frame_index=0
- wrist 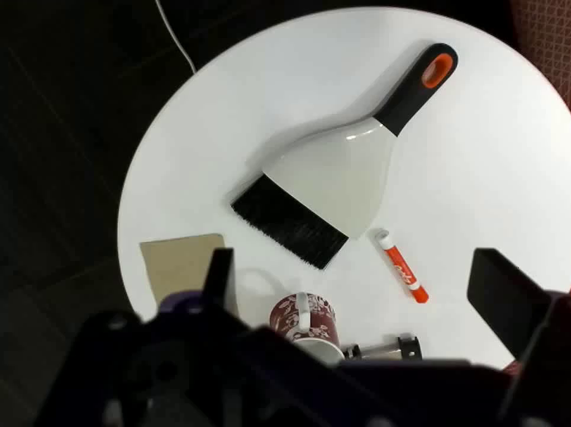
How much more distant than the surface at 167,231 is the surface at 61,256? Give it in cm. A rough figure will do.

Along the optical axis, the surface at 61,256 is offset behind the surface at 167,231 by 82 cm.

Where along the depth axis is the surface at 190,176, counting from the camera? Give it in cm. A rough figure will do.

In camera coordinates, the surface at 190,176 has a depth of 52 cm.

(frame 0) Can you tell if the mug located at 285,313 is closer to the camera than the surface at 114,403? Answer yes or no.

No.

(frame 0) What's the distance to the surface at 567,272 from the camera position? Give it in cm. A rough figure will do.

The picture puts the surface at 567,272 at a depth of 60 cm.

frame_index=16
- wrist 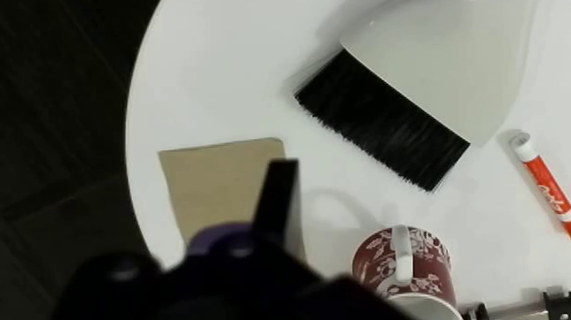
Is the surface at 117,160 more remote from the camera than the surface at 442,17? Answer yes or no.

Yes.

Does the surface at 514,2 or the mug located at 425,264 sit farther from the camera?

Out of the surface at 514,2 and the mug located at 425,264, the one further from the camera is the mug located at 425,264.

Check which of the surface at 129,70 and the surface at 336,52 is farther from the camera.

Checking the surface at 129,70 against the surface at 336,52, the farther from the camera turns out to be the surface at 129,70.

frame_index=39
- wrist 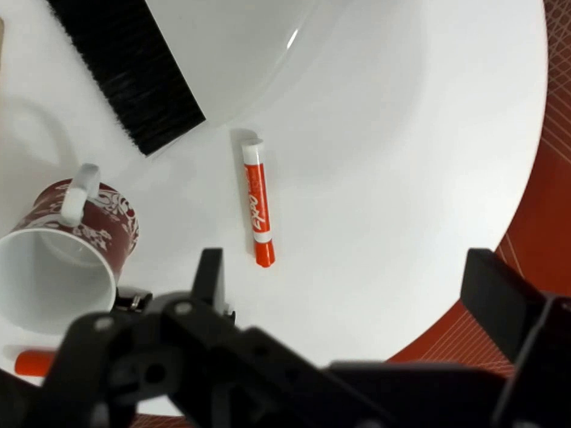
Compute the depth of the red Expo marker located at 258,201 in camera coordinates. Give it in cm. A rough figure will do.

The red Expo marker located at 258,201 is at a depth of 38 cm.

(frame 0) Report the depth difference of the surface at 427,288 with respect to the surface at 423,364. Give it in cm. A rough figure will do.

Measured from the camera, the surface at 427,288 sits behind the surface at 423,364 by 50 cm.

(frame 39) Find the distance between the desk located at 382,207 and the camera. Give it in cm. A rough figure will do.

The depth of the desk located at 382,207 is 41 cm.

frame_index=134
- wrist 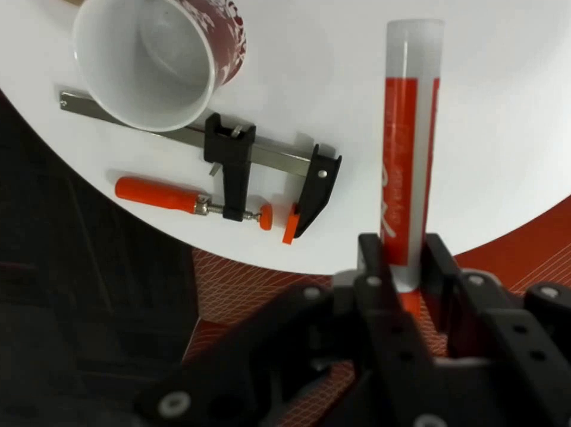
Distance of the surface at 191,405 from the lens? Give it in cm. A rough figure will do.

The camera depth at the surface at 191,405 is 8 cm.

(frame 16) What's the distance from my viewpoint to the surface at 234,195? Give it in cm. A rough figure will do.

From the lens, the surface at 234,195 is about 58 cm away.

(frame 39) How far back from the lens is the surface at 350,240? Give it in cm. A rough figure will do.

The distance from the camera to the surface at 350,240 comes out to 42 cm.

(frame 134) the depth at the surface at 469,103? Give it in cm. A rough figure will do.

From the lens, the surface at 469,103 is about 36 cm away.

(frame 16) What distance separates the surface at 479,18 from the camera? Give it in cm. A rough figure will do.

Looking through the camera, the surface at 479,18 is about 47 cm away.

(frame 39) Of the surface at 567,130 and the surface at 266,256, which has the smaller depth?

From the camera's viewpoint, the closer of the surface at 567,130 and the surface at 266,256 is the surface at 266,256.

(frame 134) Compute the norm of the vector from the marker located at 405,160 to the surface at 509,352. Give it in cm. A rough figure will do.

The distance from the marker located at 405,160 to the surface at 509,352 is 7 cm.

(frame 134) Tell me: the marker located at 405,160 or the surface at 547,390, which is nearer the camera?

Comparing how far the marker located at 405,160 and the surface at 547,390 are from the camera, the nearer is the surface at 547,390.

